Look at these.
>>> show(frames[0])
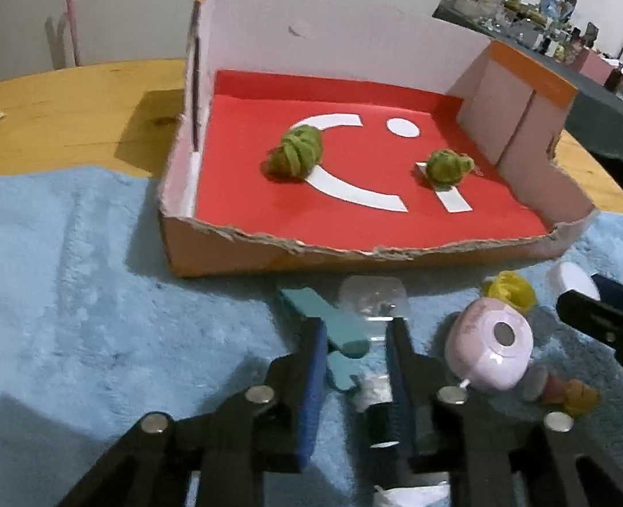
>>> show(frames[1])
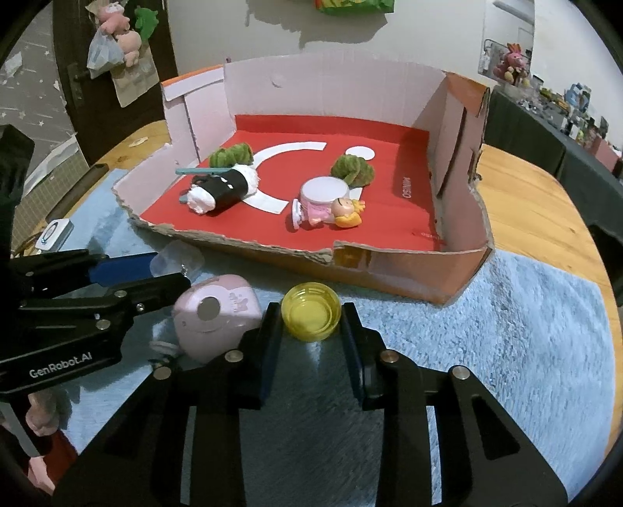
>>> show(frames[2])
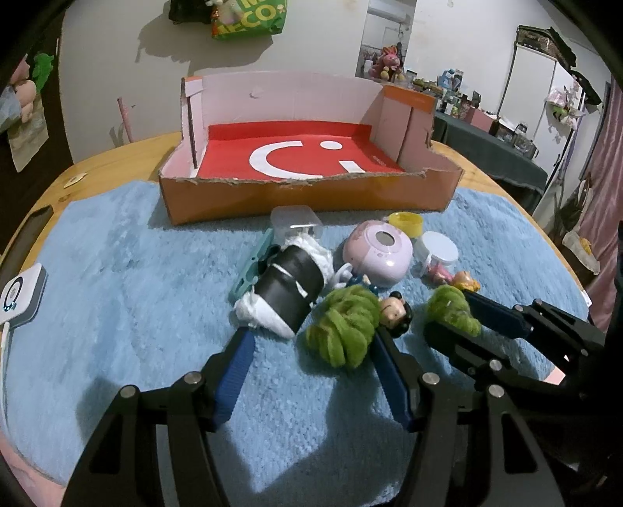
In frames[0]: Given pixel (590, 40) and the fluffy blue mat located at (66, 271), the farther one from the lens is pixel (590, 40).
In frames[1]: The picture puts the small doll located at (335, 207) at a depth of one hundred sixty millimetres.
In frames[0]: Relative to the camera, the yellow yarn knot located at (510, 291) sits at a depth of one hundred ninety-four millimetres.
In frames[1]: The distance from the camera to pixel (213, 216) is one hundred eighty-five millimetres.
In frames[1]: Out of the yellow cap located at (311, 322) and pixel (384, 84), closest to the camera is the yellow cap located at (311, 322).
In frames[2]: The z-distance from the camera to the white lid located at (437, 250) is one hundred seventy-three millimetres.
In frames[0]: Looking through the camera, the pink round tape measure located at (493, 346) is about one hundred forty-eight millimetres away.
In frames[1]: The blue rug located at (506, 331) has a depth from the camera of one hundred ten millimetres.
